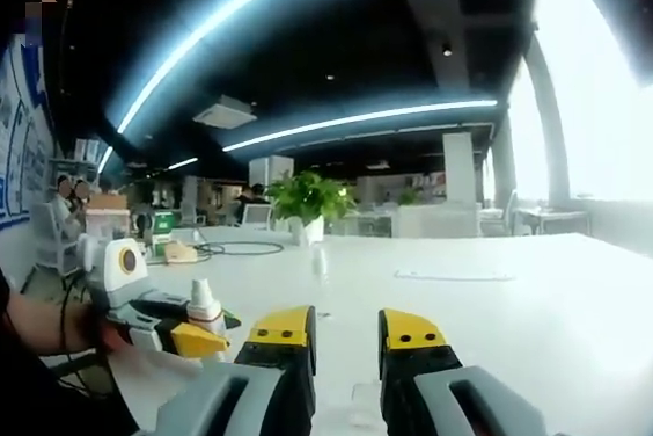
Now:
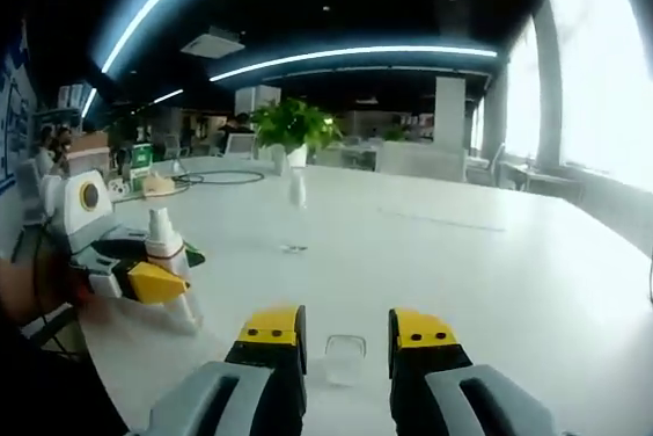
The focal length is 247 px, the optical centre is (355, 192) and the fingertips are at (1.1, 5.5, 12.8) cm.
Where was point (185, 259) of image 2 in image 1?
[223, 322]
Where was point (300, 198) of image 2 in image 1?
[322, 269]
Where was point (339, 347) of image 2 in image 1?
[362, 393]
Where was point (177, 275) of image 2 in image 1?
[217, 335]
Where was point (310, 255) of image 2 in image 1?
[335, 320]
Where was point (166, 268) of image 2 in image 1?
[206, 329]
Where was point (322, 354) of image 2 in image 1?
[348, 401]
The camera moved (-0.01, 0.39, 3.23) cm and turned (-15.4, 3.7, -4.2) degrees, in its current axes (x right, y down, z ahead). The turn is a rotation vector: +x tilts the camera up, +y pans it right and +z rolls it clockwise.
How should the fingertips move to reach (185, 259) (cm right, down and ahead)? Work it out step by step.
In image 1: (223, 322)
Lens distortion: too large to triangulate
Estimated depth ~ 15.8 cm
Right of the camera ~ -13.6 cm
Down from the camera ~ 5.3 cm
From the fingertips = (right, down, depth) - fingertips = (-13.6, 5.3, 15.8) - (1.1, 5.5, 12.8) = (-14.7, -0.2, 3.0) cm
Between the fingers? no
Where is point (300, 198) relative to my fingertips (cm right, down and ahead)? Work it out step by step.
In image 1: (322, 269)
Lens distortion: small
Corrected for the turn = (322, 269) rotated by (15.4, -3.7, 4.2) degrees = (304, 198)
Shift in x = 304 - 300 = 4 px, too small to triangulate
Estimated depth ~ 33.4 cm
Right of the camera ~ -7.6 cm
Down from the camera ~ 0.9 cm
From the fingertips = (right, down, depth) - fingertips = (-7.6, 0.9, 33.4) - (1.1, 5.5, 12.8) = (-8.7, -4.6, 20.6) cm
Between the fingers? no
